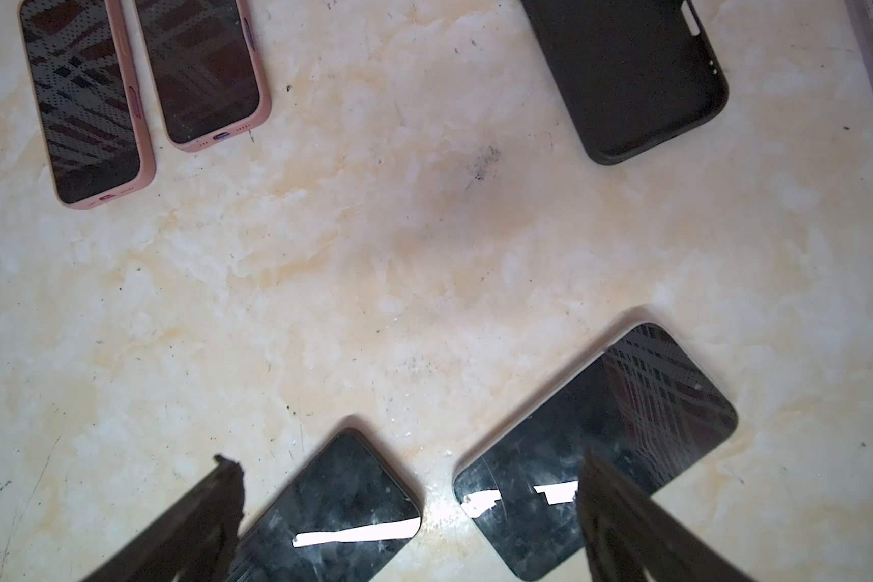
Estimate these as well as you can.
**On a round trip from its current spot to the black phone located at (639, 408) and back, does the gripper's outbound leg head left in the camera view?**
no

**From the middle of the image, which direction, right or left, should a sideways sweep go so that it reaches the border having never met the black phone?**
left

